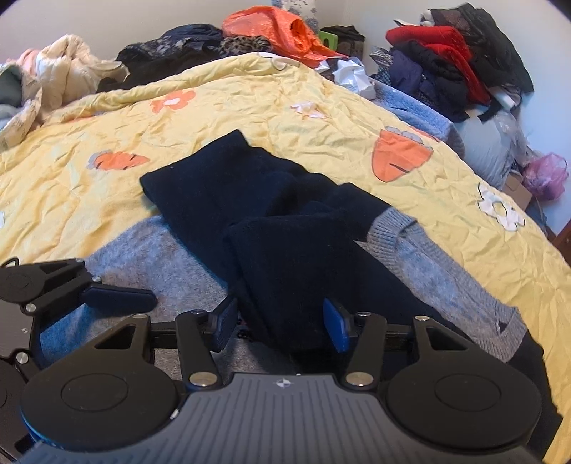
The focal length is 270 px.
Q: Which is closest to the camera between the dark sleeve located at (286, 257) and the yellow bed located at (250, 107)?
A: dark sleeve
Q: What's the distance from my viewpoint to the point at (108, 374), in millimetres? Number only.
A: 49
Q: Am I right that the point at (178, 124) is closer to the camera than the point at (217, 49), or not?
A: yep
